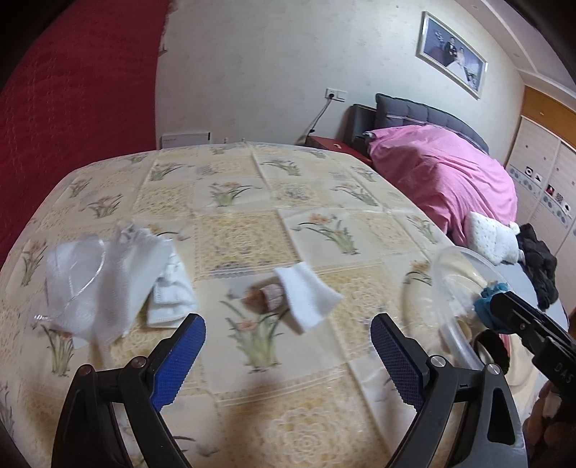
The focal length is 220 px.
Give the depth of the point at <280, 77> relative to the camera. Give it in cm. 124.3 cm
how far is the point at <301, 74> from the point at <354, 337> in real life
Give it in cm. 176.0 cm
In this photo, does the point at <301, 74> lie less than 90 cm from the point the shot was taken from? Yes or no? no
